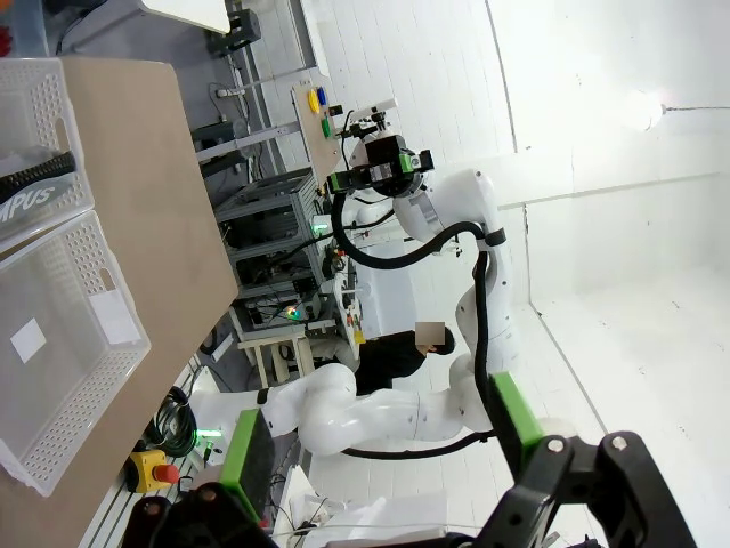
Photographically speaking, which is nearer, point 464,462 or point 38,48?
point 38,48

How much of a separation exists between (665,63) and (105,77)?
12.920 feet

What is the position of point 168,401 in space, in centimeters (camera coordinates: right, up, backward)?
(-39.4, -24.7, -78.0)

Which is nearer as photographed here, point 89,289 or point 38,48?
point 89,289

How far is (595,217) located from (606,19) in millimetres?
1734

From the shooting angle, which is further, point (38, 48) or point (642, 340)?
point (642, 340)

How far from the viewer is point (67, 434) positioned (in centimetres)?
36.7

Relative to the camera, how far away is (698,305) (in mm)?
2543

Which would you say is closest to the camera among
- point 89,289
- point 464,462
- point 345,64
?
point 89,289

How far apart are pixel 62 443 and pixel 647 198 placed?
13.116ft

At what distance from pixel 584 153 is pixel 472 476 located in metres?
2.627

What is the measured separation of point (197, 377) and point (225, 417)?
0.443 feet

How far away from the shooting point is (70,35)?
1.198 meters

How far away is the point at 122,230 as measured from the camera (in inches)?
24.18

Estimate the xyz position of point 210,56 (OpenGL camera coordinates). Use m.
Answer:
(-1.103, 1.704, -2.661)

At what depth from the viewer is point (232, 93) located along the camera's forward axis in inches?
109.11

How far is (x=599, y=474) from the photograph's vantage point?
0.085 m

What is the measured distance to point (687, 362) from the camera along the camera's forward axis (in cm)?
209.9

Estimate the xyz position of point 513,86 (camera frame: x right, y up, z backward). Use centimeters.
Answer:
(124.2, 155.5, -286.0)

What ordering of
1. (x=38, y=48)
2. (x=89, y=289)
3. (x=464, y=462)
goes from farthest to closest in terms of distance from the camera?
(x=464, y=462) > (x=38, y=48) > (x=89, y=289)

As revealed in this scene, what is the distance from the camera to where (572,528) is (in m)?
1.366

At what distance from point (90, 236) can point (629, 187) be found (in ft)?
12.345

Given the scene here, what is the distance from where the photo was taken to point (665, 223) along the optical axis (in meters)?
3.000
